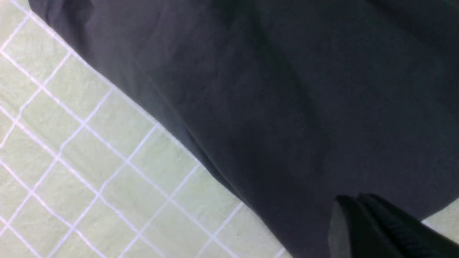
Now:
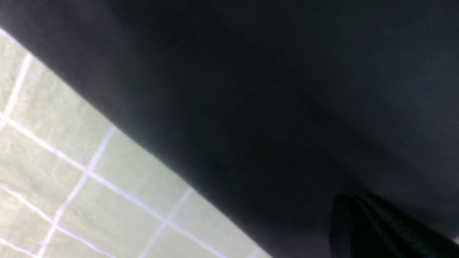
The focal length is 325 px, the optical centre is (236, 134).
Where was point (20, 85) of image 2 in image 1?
[143, 143]
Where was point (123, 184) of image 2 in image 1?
[190, 208]
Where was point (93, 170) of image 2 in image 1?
[173, 197]
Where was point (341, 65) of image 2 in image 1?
[323, 145]
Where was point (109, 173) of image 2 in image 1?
[182, 201]
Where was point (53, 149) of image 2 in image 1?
[151, 183]
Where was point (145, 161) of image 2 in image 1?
[207, 194]
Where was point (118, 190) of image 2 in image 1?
[185, 212]
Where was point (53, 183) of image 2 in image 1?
[144, 205]
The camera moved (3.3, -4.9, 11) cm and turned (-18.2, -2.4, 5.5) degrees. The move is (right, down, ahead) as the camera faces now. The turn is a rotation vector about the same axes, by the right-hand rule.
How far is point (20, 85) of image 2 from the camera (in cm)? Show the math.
Same point in image 1: (143, 143)
Lens distortion: small
Corrected for the turn = (143, 143) rotated by (18.2, 2.4, -5.5) degrees = (151, 46)
Shift in x = 151 - 20 = 131 px
Pixels from centre = 151 - 236 = -85 px
Depth = (focal length * move right - pixels from centre * move ahead) / shift = (325 * 3.3 - (-85) * 11) / 131 = (1072.5 - (-935)) / 131 = 2007.5 / 131 = 15.3 cm
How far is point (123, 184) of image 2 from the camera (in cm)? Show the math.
Same point in image 1: (190, 208)
Lens distortion: small
Corrected for the turn = (190, 208) rotated by (18.2, 2.4, -5.5) degrees = (207, 107)
Shift in x = 207 - 123 = 84 px
Pixels from centre = 207 - 236 = -29 px
Depth = (focal length * move right - pixels from centre * move ahead) / shift = (325 * 3.3 - (-29) * 11) / 84 = (1072.5 - (-319)) / 84 = 1391.5 / 84 = 16.6 cm
